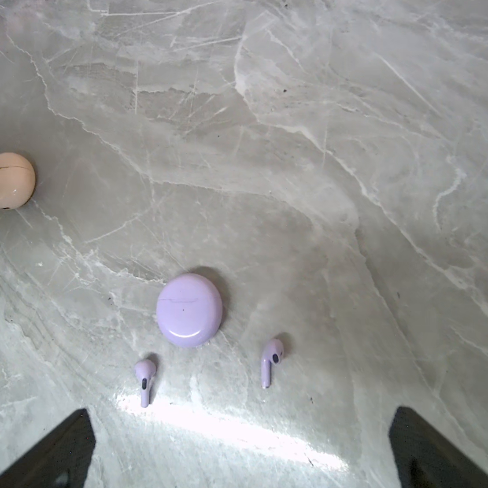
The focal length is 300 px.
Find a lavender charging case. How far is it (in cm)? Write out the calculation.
Pixel: (190, 308)
Endpoints: (156, 310), (222, 310)
Size in the image = 222 - 156 = 66 px
True size ≈ 4.8 cm
Depth = focal length * true size / size in the image = 300 * 4.8 / 66 = 21.8 cm
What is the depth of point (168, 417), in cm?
22.1
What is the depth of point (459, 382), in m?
0.183
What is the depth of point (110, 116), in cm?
27.5
